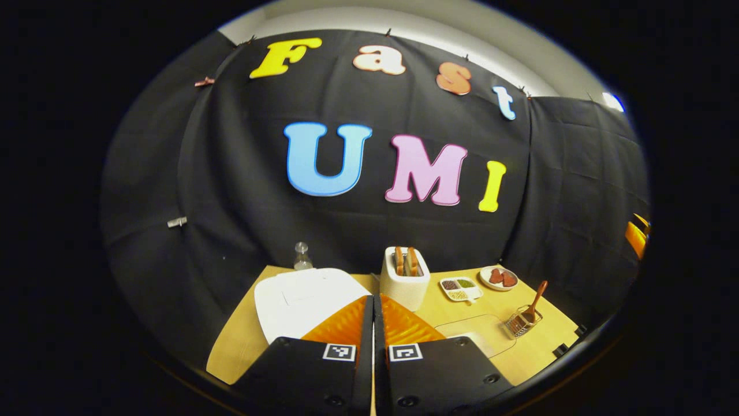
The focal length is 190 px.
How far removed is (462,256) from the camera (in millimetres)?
869

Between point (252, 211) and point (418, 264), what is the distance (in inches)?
25.78

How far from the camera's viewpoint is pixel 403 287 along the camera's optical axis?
46.9 centimetres

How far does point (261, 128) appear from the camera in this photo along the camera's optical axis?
0.562 meters

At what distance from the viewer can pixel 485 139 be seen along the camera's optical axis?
0.716m

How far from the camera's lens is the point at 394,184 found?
2.370 ft

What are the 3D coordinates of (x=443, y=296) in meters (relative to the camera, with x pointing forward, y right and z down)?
(0.588, 0.271, 0.353)

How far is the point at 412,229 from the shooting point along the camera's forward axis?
2.579 ft

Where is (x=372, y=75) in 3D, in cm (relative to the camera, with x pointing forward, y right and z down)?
(58.1, 0.4, -66.1)

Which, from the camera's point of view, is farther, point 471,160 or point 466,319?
point 471,160

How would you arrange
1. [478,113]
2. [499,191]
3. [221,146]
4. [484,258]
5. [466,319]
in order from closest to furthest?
[466,319], [221,146], [478,113], [499,191], [484,258]

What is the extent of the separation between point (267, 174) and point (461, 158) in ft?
2.682

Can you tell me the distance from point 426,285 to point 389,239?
33.1cm

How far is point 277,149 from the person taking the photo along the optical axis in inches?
23.76

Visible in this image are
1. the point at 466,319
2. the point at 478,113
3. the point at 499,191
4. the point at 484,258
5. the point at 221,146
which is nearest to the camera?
the point at 466,319

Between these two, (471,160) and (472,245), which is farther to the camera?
(472,245)

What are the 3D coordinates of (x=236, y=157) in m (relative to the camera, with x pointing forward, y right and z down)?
(0.556, -0.528, -0.248)

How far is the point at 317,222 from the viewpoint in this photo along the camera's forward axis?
2.298 feet

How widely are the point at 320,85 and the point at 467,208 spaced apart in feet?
2.968

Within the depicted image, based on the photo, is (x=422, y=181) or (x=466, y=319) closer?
(x=466, y=319)

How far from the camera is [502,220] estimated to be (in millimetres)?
861

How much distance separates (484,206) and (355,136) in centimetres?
71.2

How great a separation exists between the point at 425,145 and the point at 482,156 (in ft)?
1.039
